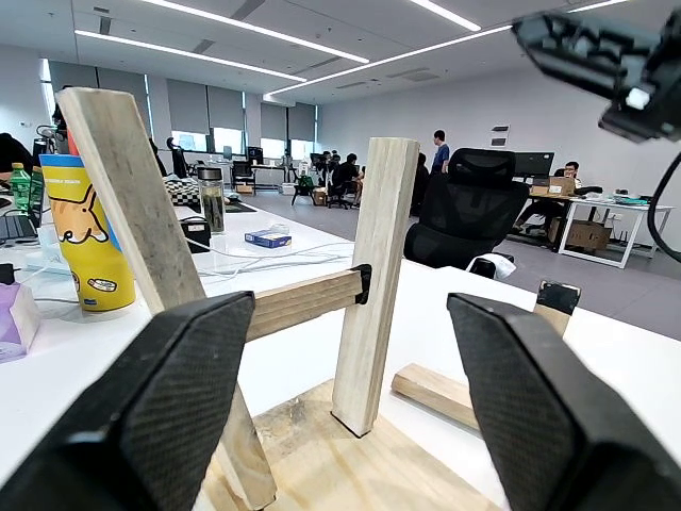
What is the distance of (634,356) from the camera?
1.414ft

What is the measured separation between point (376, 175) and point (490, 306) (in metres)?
0.17

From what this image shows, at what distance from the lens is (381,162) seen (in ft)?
0.74

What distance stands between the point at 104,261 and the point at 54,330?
0.342ft

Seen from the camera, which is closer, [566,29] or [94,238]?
[566,29]

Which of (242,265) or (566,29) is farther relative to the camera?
(242,265)

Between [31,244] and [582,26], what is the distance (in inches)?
40.70

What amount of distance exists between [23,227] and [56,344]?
0.69 metres

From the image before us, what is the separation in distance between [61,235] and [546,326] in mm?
555

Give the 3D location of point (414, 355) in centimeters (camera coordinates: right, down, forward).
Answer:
(8.4, 9.6, 40.0)

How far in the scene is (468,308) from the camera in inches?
3.29

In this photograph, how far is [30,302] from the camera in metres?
0.40

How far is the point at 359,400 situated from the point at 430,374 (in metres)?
0.12

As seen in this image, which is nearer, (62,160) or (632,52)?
(632,52)

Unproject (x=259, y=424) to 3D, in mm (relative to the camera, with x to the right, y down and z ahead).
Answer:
(-67, 112, 247)

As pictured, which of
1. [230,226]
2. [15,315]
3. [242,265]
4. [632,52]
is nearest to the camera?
[632,52]

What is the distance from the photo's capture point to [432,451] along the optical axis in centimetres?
26.5

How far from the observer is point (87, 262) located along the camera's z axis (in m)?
0.44

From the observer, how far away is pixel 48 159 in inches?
15.54

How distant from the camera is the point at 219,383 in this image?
78mm

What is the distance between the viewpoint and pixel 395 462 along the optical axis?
0.22 metres

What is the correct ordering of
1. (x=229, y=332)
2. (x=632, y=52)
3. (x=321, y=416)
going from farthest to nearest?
1. (x=321, y=416)
2. (x=632, y=52)
3. (x=229, y=332)

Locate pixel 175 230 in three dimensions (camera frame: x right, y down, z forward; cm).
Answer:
(-7.0, -1.9, 13.2)
